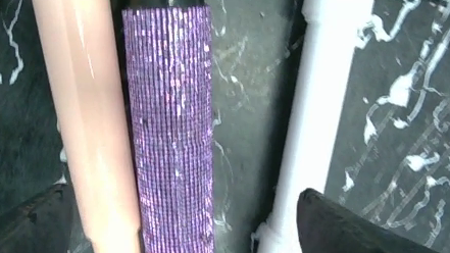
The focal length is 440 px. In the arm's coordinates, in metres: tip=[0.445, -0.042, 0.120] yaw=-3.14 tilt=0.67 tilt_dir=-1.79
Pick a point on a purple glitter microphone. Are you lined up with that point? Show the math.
Purple glitter microphone: at (173, 160)
Going straight down, the gripper lands at: (161, 152)
Offset right in the picture ≈ 0.006 m
Offset up in the picture ≈ -0.004 m
Picture right, in the arm's axes = (cos(yaw), sin(yaw)) = (cos(-3.14), sin(-3.14)) = (-1.000, -0.002)
Picture up, in the arm's axes = (-sin(yaw), cos(yaw)) = (0.002, -1.000)
Move = offset right * picture right + offset up * picture up = 0.006 * (-1.000, -0.002) + (-0.004) * (0.002, -1.000) = (-0.006, 0.004) m
Target = tip + move = (0.445, -0.042) + (-0.006, 0.004) = (0.439, -0.038) m
Length of the move = sqrt((-0.006)^2 + 0.004^2) = 0.007 m
Lined up (within 0.02 m)? 0.007 < 0.02, so yes
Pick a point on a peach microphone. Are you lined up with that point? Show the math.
Peach microphone: at (77, 79)
Going straight down, the gripper lands at: (161, 152)
Offset right in the picture ≈ -0.037 m
Offset up in the picture ≈ 0.035 m
Picture right, in the arm's axes = (cos(yaw), sin(yaw)) = (cos(-3.14), sin(-3.14)) = (-1.000, -0.002)
Picture up, in the arm's axes = (-sin(yaw), cos(yaw)) = (0.002, -1.000)
Move = offset right * picture right + offset up * picture up = -0.037 * (-1.000, -0.002) + 0.035 * (0.002, -1.000) = (0.037, -0.035) m
Target = tip + move = (0.445, -0.042) + (0.037, -0.035) = (0.482, -0.077) m
Length of the move = sqrt(0.037^2 + (-0.035)^2) = 0.051 m
Lined up (within 0.02 m)? 0.051 >= 0.02, so no
